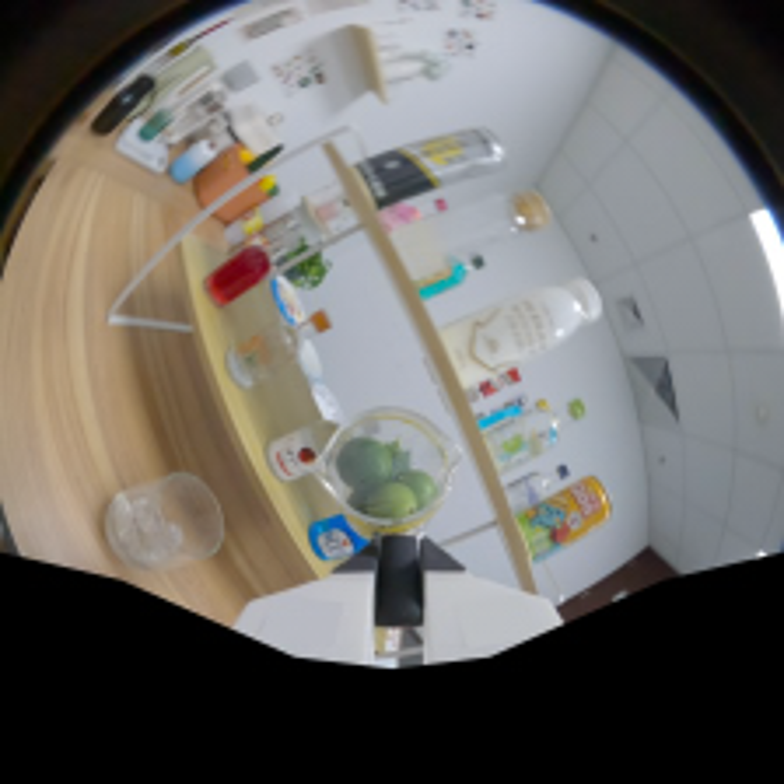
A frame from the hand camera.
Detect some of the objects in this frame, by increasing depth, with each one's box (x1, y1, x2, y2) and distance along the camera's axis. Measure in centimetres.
1. wooden shelf: [326, 144, 536, 595], 19.4 cm
2. white plastic bottle: [441, 280, 602, 388], 20.9 cm
3. orange soda can: [518, 476, 612, 560], 22.0 cm
4. clear glass bottle: [483, 399, 584, 472], 22.3 cm
5. red bottle: [203, 245, 273, 304], 23.4 cm
6. wooden shelf: [182, 234, 340, 578], 26.6 cm

